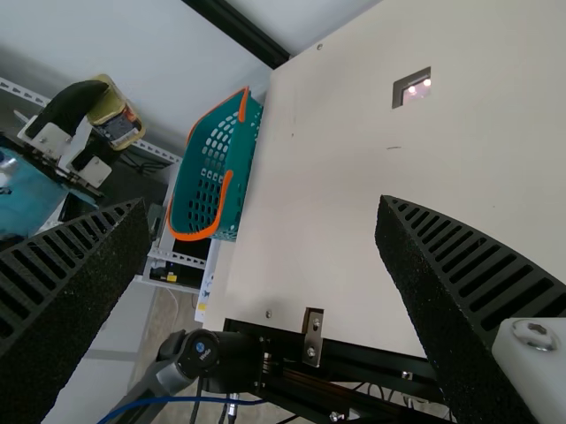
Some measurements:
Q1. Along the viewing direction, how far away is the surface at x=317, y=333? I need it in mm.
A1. Approximately 516mm.

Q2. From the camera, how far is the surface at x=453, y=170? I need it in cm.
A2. Approximately 43.2cm.

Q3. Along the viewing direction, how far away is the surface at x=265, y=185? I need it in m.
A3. Approximately 0.738m.

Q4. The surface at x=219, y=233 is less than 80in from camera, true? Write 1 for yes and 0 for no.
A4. 1

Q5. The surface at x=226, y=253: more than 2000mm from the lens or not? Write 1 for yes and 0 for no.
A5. 0

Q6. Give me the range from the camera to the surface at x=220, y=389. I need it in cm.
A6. Approximately 54.1cm.

